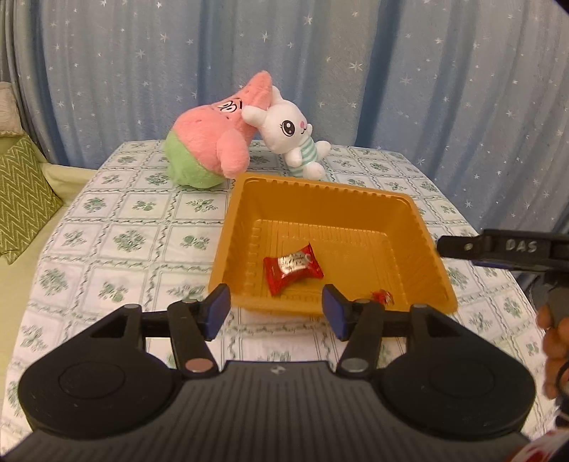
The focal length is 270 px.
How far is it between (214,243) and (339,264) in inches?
6.81

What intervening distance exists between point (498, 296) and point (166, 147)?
629 millimetres

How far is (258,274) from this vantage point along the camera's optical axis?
1.065 ft

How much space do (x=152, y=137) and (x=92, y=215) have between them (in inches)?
20.56

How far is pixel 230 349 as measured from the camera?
0.25m

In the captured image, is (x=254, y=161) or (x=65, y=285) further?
(x=254, y=161)

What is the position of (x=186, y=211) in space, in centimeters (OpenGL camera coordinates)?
(-14.4, 2.1, -40.3)

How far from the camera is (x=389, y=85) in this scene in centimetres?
63.1

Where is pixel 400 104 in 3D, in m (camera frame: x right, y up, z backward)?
(0.357, 0.351, -0.654)

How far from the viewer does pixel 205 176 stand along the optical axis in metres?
0.41

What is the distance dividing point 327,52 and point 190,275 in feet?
1.98

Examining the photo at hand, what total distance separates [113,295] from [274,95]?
0.43m

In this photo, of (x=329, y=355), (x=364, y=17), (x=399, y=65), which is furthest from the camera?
(x=399, y=65)

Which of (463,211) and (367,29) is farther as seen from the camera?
(463,211)

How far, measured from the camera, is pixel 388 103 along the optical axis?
0.67 m

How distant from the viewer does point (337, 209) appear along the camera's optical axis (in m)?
0.39

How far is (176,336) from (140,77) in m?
0.86

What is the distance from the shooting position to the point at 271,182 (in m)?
0.37

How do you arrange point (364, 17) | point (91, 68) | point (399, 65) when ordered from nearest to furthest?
point (364, 17) < point (399, 65) < point (91, 68)

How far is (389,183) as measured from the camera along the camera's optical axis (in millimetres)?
548

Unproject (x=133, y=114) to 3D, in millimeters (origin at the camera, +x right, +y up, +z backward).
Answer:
(-483, 372, -743)

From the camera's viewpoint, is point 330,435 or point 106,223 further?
point 106,223

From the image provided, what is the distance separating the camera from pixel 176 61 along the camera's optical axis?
637 mm
